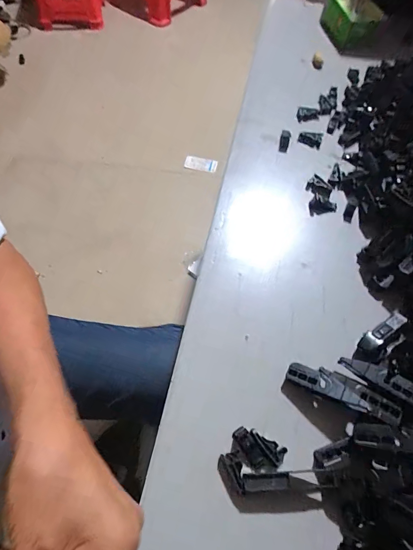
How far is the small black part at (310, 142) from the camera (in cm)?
42.9
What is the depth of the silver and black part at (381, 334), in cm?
30.1
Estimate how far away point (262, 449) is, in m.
0.249
